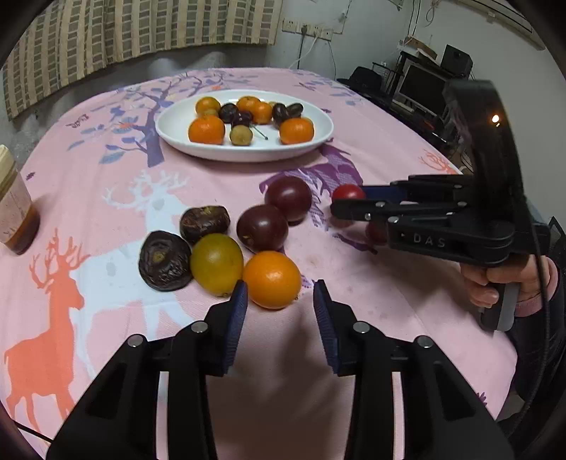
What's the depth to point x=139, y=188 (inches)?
7.7

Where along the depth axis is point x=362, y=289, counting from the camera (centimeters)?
16.4

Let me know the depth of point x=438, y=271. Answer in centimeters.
18.4

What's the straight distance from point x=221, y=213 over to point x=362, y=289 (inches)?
5.0

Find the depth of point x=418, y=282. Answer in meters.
0.173

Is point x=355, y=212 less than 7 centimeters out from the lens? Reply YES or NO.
NO

